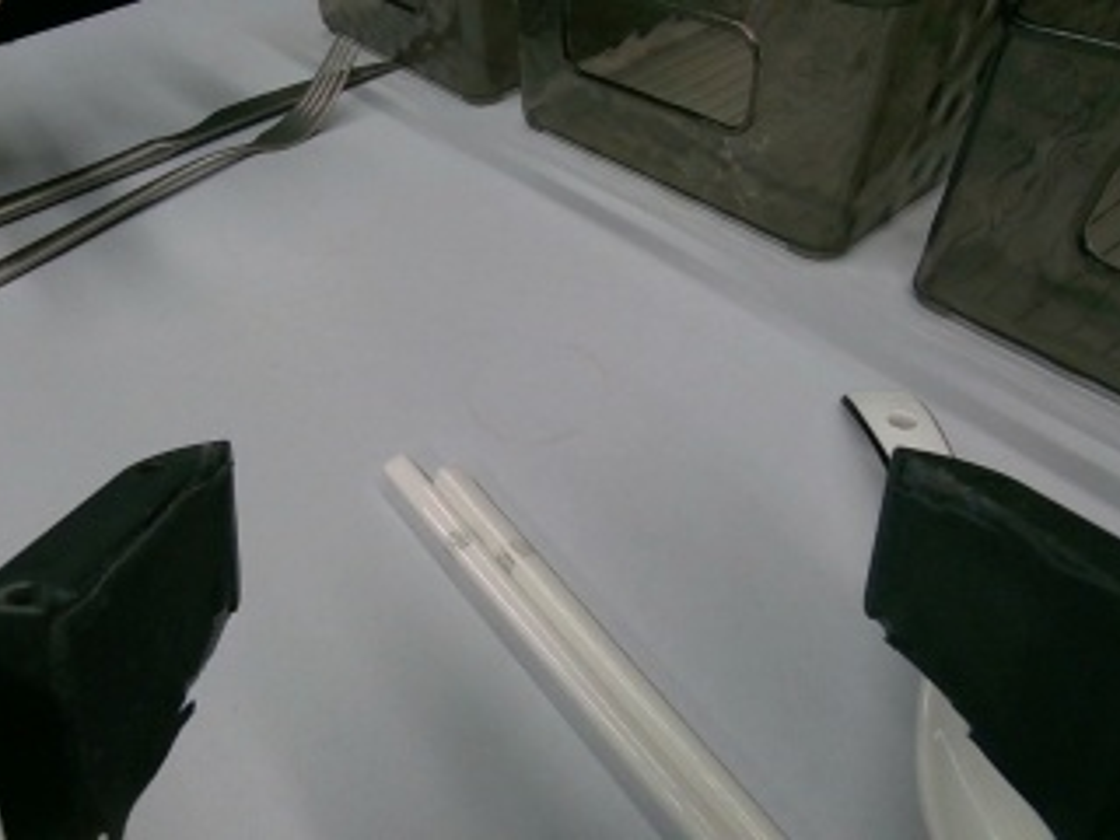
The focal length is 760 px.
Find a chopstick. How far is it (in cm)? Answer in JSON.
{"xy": [691, 789], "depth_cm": 13.8}
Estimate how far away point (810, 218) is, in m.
0.228
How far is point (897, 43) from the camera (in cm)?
18.6
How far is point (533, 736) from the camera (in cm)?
14.8
